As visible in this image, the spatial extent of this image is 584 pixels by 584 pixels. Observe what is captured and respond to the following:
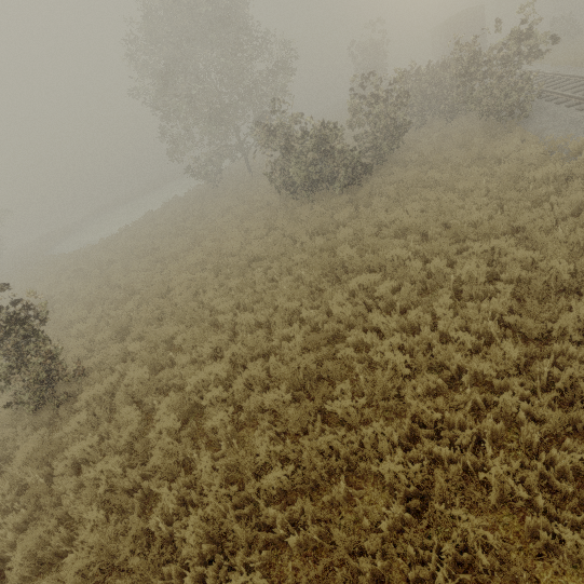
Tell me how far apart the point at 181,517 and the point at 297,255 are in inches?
302

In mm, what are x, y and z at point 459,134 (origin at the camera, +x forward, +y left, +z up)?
(16393, -7951, 7502)

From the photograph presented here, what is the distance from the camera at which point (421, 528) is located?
166 inches

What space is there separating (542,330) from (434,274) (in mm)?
2974

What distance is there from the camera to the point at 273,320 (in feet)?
29.2

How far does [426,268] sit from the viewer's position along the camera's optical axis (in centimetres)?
806

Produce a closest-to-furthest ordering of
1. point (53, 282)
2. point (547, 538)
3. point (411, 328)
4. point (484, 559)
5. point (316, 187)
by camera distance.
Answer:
1. point (484, 559)
2. point (547, 538)
3. point (411, 328)
4. point (316, 187)
5. point (53, 282)

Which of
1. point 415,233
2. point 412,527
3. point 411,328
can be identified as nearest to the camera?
point 412,527

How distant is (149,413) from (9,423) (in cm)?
433

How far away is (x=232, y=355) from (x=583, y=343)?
22.7ft

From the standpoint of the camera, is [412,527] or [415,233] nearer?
[412,527]

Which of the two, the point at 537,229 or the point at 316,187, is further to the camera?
the point at 316,187

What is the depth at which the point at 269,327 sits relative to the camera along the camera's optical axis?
9143 millimetres

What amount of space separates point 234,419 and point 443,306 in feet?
15.9

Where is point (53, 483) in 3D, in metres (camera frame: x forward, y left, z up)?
(7.21, 4.97, -3.97)

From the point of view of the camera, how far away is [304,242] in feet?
42.0

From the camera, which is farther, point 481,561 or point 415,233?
point 415,233

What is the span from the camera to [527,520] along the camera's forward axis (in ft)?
12.1

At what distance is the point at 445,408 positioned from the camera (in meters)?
4.99

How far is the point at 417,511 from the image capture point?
4400 mm

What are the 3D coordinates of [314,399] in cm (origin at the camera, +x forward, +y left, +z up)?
(656, -43, -205)

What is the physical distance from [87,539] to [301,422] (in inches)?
145

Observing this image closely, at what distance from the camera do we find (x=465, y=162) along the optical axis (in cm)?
1382
